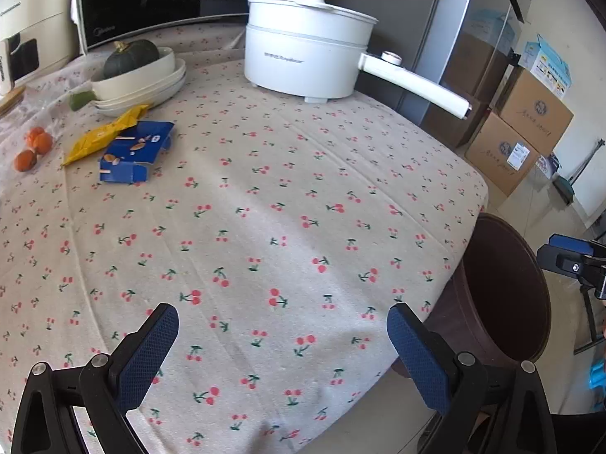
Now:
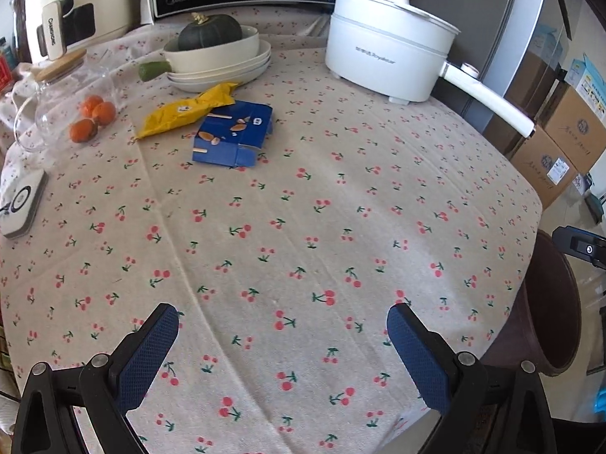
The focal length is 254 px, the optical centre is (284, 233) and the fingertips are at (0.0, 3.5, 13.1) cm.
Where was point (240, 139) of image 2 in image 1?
[136, 157]
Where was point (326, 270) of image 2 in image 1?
[196, 271]
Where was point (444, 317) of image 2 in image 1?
[328, 316]
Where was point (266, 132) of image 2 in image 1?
[161, 148]
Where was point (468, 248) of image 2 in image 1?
[369, 239]
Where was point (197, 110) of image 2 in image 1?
[107, 135]
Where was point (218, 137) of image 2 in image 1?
[119, 157]
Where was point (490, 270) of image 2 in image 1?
[399, 261]
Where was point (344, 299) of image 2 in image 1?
[210, 298]
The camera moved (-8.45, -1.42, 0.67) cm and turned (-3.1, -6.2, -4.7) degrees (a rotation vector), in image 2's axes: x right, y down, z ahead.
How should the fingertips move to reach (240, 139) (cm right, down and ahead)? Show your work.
In image 1: (136, 157)
Lens distortion: too large to triangulate
Estimated depth ~ 23.9 cm
Right of the camera ~ -4.5 cm
Down from the camera ~ -9.4 cm
Offset = (right, down, depth) - fingertips = (-4.5, -9.4, 23.9) - (0.0, 3.5, 13.1) = (-4.5, -12.9, 10.8) cm
Would the fingertips close on that exact spot? no
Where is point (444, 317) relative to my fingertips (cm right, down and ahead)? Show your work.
In image 1: (328, 316)
Lens distortion: too large to triangulate
Estimated depth ~ 17.2 cm
Right of the camera ~ 13.3 cm
Down from the camera ~ 7.0 cm
Offset = (right, down, depth) - fingertips = (13.3, 7.0, 17.2) - (0.0, 3.5, 13.1) = (13.3, 3.5, 4.1) cm
Would the fingertips close on that exact spot? no
